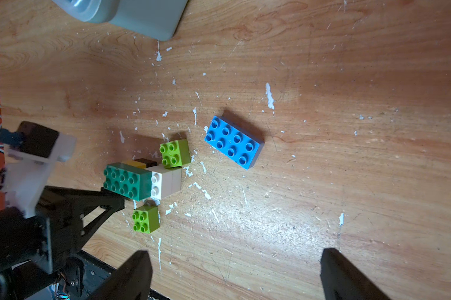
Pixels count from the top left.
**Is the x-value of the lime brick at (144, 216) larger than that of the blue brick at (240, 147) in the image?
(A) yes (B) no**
(B)

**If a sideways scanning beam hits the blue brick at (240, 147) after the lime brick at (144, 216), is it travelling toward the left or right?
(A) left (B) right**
(B)

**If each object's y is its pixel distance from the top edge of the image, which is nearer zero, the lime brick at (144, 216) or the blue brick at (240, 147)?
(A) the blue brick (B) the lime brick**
(A)

